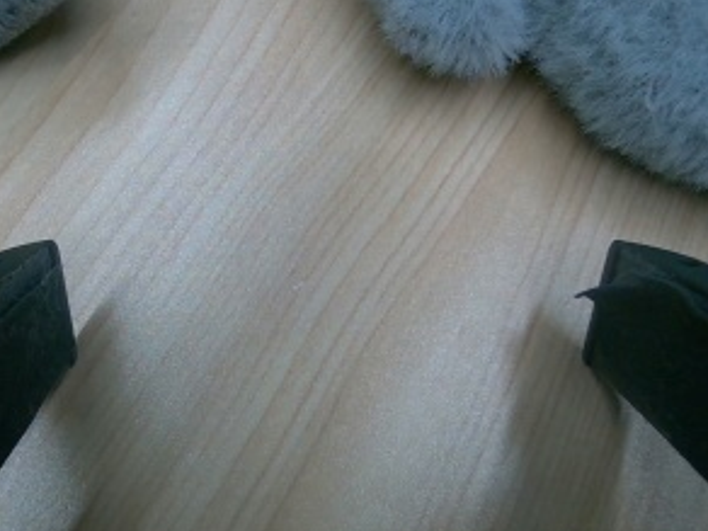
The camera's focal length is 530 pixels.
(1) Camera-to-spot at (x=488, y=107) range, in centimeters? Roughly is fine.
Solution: 12cm
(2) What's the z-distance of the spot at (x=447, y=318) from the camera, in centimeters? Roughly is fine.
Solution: 10cm
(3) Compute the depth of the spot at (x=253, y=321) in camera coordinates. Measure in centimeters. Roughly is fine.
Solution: 10cm
